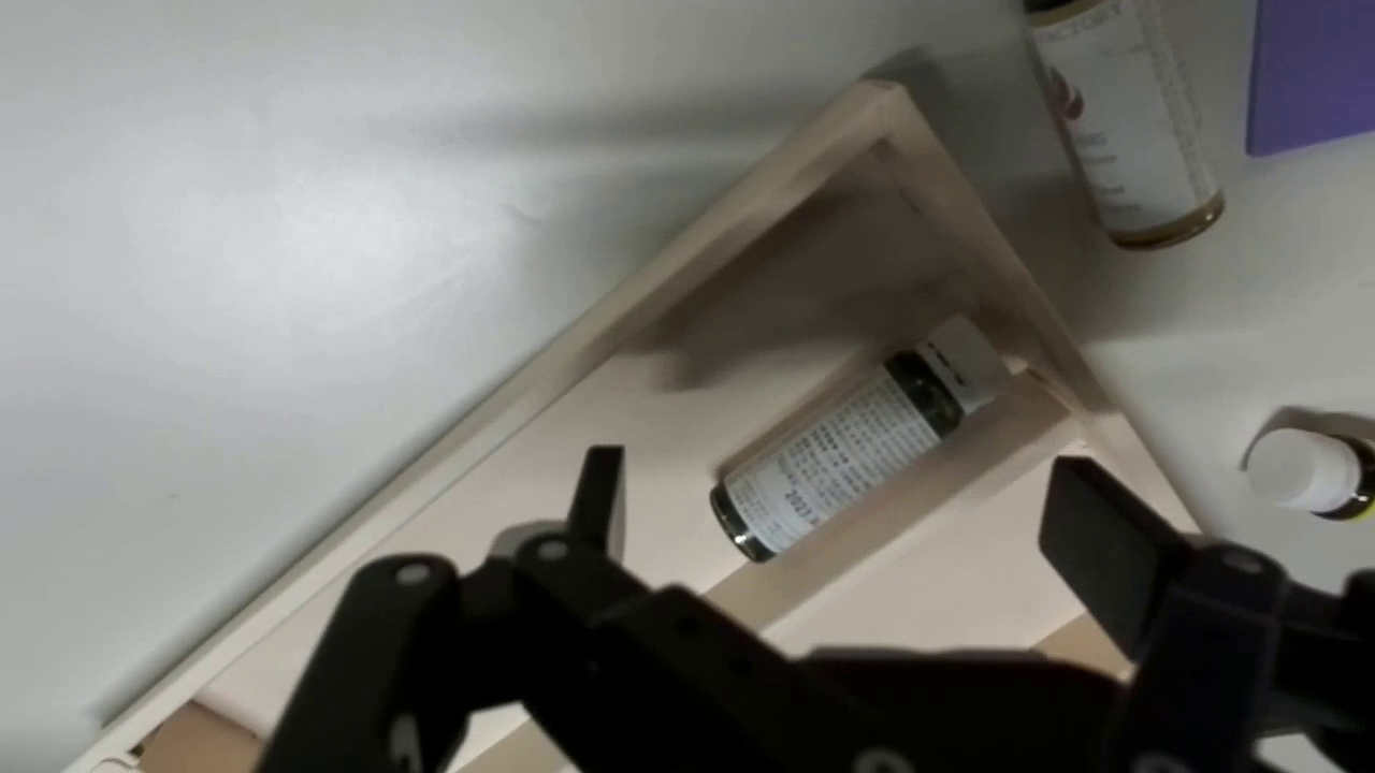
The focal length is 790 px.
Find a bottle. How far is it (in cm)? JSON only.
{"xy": [889, 420], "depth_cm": 18.9}
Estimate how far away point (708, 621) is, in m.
0.09
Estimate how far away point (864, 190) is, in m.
0.18
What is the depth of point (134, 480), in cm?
20.3
